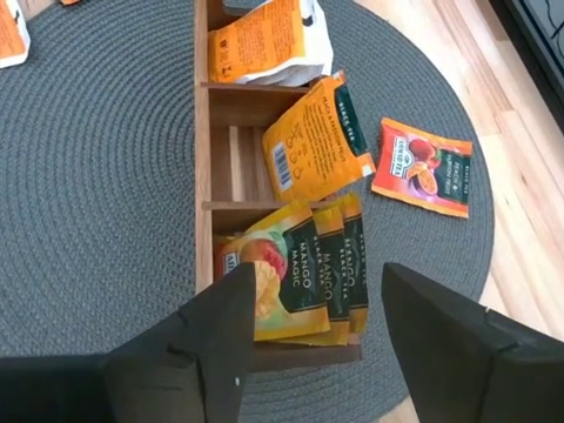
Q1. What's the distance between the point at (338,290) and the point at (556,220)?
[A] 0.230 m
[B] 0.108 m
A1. A

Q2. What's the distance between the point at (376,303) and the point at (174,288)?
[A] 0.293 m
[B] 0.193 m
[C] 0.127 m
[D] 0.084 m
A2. C

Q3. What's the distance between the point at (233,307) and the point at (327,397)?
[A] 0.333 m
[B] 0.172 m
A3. B

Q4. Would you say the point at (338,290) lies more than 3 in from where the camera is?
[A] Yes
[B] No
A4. A

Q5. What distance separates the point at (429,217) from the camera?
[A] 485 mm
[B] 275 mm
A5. B

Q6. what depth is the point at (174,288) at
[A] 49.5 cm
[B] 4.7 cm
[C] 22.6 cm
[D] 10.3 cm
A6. C

